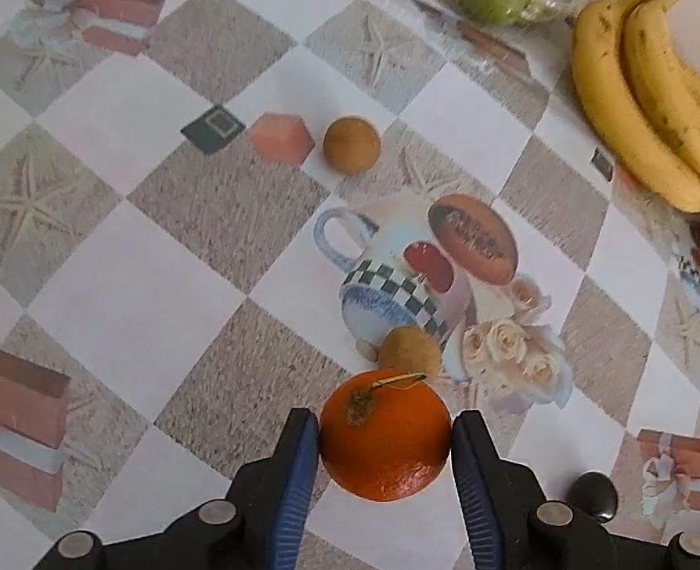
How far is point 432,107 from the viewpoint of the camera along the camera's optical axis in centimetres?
24.4

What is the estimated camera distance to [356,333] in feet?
0.635

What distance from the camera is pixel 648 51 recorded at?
248mm

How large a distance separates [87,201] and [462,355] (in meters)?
0.173

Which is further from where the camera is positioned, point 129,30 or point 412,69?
point 412,69

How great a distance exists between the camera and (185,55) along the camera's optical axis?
0.208 m

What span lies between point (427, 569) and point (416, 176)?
17.8cm

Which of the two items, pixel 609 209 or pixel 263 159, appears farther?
pixel 609 209

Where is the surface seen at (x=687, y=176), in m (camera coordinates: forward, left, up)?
(0.274, -0.238, 0.079)

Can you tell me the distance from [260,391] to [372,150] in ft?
0.364

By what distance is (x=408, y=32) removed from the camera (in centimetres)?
25.7

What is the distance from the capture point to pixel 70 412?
0.148 metres

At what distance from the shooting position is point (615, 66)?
26.7 cm

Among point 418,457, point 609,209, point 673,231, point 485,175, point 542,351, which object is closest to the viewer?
point 418,457

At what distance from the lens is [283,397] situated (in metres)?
0.176

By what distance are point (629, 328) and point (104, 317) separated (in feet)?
0.870

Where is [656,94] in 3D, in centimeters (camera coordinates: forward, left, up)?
(25.5, -20.2, 12.9)

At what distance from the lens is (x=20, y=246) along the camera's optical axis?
15.9 cm

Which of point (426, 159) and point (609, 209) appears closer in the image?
point (426, 159)

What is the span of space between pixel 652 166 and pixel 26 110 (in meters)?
0.370

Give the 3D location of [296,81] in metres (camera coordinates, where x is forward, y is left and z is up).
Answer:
(0.223, 0.027, 0.101)

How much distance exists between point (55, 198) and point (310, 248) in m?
0.111

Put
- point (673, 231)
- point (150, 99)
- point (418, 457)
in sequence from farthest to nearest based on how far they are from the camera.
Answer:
point (673, 231) → point (150, 99) → point (418, 457)
